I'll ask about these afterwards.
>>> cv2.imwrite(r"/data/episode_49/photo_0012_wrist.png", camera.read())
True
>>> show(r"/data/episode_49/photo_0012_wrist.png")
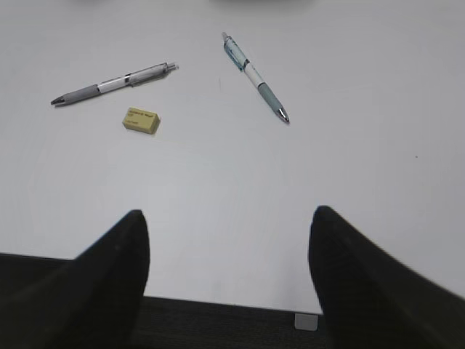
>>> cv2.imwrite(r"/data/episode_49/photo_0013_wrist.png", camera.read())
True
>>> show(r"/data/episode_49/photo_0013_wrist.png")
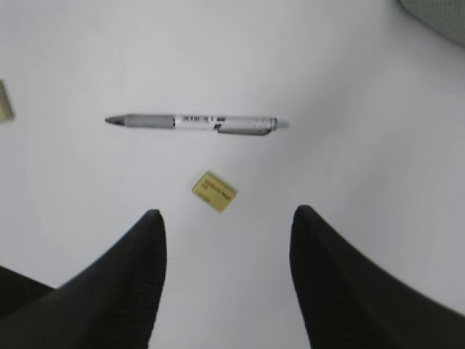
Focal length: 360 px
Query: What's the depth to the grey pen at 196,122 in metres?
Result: 0.284 meters
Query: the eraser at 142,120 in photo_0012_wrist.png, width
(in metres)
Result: 0.024 meters
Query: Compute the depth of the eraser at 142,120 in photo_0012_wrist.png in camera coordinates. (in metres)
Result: 0.383 meters
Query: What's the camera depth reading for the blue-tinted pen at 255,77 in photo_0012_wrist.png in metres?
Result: 0.408 meters
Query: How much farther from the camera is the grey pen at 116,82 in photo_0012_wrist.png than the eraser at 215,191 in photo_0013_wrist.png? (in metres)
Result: 0.110 meters
